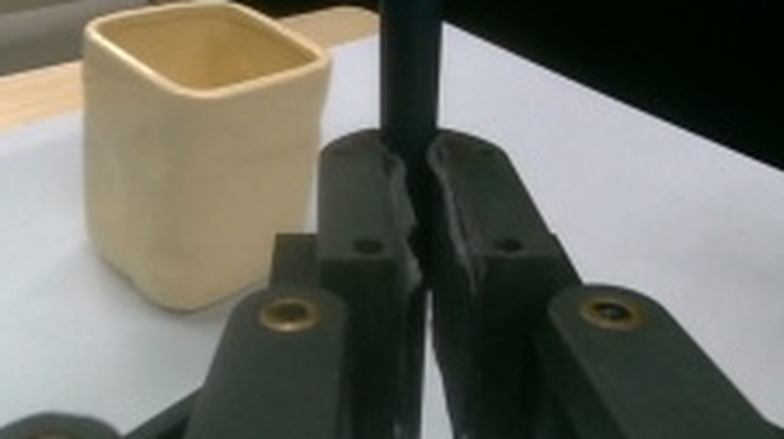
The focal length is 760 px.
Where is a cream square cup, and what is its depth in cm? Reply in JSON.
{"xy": [182, 155], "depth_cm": 28.1}
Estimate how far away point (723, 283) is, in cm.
41.3
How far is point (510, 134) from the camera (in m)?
0.53
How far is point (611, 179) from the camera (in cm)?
49.9
